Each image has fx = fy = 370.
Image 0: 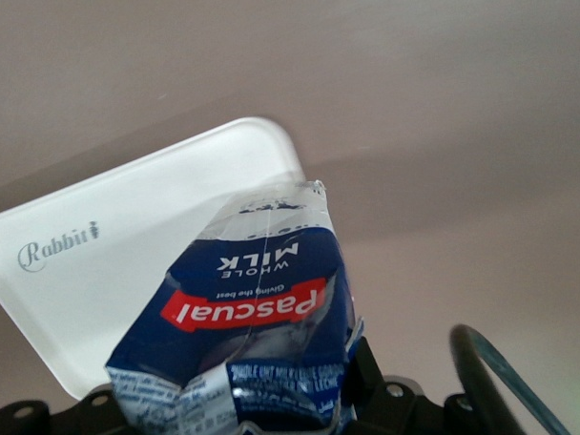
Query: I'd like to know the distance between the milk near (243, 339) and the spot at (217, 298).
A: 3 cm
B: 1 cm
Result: A: 3 cm
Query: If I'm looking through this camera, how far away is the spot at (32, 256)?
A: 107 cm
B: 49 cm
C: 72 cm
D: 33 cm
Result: D: 33 cm
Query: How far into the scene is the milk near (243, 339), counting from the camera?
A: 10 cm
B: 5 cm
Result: A: 10 cm
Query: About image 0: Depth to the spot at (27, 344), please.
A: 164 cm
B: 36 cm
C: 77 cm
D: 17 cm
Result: B: 36 cm
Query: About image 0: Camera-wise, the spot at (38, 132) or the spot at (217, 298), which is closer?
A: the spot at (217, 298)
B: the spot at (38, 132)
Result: A: the spot at (217, 298)
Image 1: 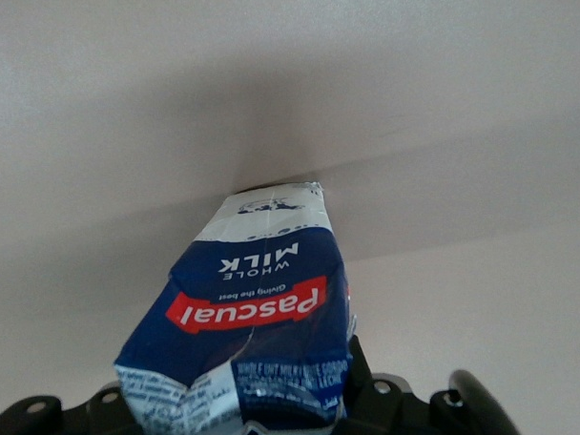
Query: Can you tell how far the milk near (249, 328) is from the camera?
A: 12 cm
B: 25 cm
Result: A: 12 cm
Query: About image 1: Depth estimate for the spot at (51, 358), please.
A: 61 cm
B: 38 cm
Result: B: 38 cm
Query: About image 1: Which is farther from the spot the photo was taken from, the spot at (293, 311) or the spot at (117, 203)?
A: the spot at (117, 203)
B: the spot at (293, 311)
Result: A: the spot at (117, 203)
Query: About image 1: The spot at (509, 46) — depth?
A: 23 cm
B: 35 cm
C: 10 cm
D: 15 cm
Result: A: 23 cm
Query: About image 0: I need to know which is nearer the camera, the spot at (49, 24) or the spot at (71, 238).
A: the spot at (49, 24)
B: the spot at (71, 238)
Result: A: the spot at (49, 24)
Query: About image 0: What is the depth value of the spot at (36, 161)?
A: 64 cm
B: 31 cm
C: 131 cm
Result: B: 31 cm
